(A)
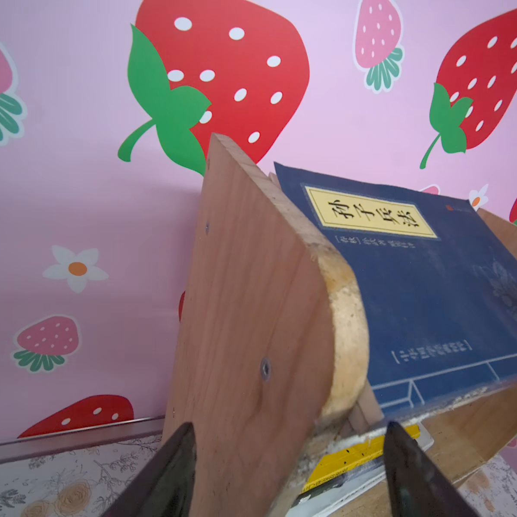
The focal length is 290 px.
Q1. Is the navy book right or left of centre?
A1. Right

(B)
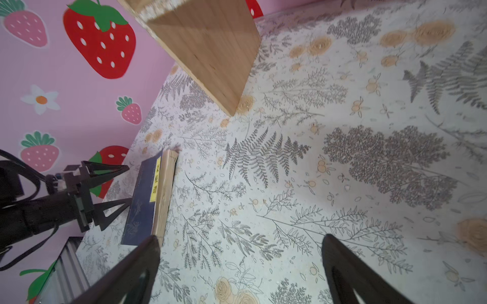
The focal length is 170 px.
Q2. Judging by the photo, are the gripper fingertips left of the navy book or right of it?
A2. Right

